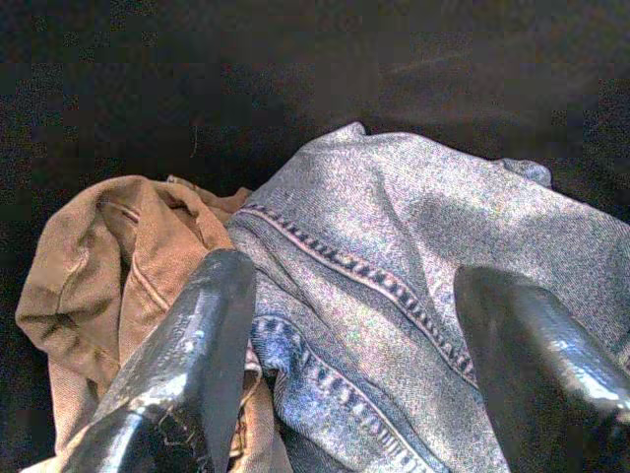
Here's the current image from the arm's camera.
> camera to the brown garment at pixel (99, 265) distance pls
172 mm
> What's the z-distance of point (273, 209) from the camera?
226 mm
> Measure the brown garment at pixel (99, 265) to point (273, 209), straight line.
92 mm
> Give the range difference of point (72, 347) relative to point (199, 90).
-35 mm
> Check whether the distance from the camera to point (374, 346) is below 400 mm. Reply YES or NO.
YES
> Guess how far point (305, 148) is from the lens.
264 mm
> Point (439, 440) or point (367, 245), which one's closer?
Point (439, 440)
